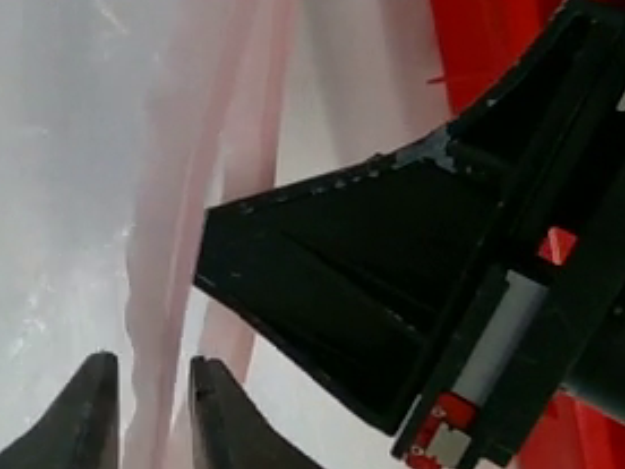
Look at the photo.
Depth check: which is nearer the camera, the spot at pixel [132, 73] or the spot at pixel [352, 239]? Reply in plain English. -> The spot at pixel [352, 239] is closer.
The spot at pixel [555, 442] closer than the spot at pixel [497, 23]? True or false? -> false
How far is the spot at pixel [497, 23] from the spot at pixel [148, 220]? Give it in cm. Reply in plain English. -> I get 15.1 centimetres.
